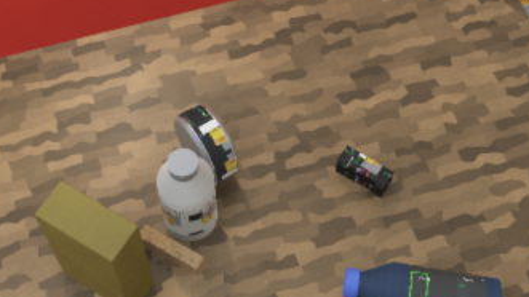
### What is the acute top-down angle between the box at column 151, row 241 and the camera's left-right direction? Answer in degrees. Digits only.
29

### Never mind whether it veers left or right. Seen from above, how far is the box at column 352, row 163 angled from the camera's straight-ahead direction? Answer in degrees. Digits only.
57

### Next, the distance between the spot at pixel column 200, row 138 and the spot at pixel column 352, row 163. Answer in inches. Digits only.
7

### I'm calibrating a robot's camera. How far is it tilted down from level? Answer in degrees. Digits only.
62

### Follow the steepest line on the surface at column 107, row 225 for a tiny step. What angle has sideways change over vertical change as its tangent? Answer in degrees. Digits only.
90

